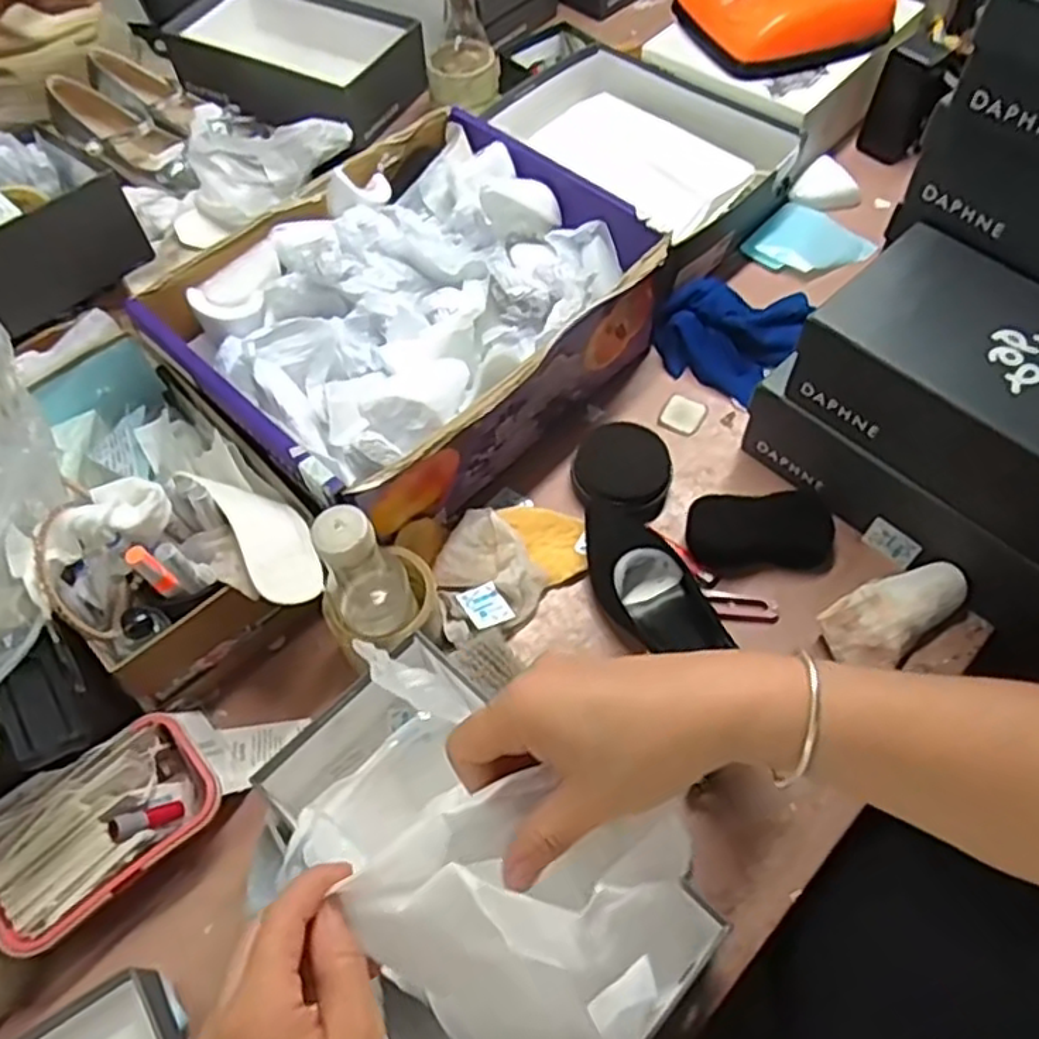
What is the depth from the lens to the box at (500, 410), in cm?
78.4
